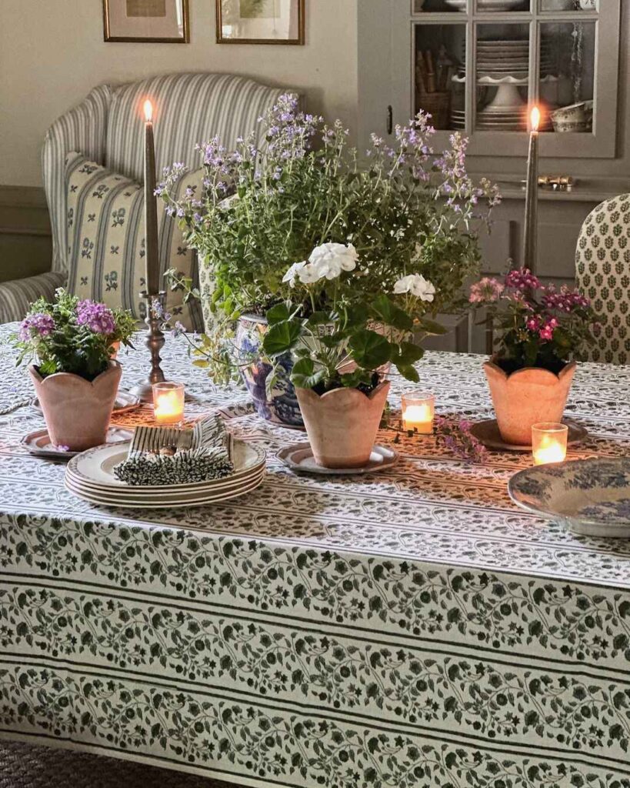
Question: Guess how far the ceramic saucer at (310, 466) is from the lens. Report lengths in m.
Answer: 2.551

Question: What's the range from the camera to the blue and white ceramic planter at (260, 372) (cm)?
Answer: 272.2

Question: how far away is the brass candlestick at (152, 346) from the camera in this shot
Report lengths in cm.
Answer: 296.7

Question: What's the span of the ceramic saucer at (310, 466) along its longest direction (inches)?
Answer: 6.6

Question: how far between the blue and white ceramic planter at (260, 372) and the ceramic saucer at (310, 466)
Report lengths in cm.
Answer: 22.8

